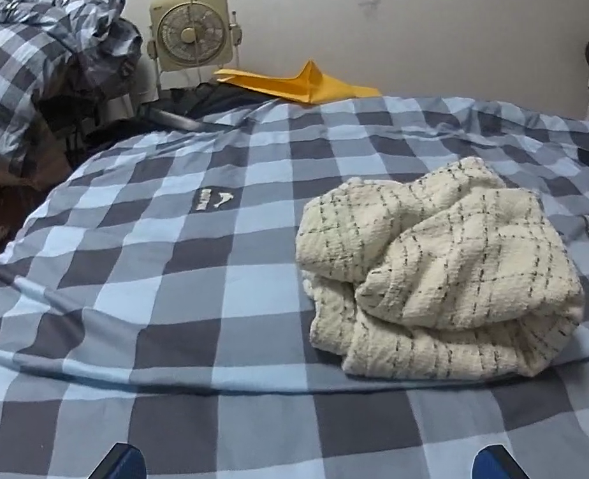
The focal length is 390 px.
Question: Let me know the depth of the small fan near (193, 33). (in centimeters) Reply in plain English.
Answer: The camera sees the small fan near (193, 33) at a depth of 162.7cm.

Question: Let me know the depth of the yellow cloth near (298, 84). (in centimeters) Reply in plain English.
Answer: The camera sees the yellow cloth near (298, 84) at a depth of 90.5cm.

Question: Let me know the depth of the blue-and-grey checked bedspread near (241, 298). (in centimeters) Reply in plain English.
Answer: The camera sees the blue-and-grey checked bedspread near (241, 298) at a depth of 39.8cm.

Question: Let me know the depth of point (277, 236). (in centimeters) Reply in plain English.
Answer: The camera sees point (277, 236) at a depth of 48.9cm.

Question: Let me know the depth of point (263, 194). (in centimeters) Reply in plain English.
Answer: The camera sees point (263, 194) at a depth of 58.8cm.

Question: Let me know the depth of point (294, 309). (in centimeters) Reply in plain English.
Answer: The camera sees point (294, 309) at a depth of 37.9cm.

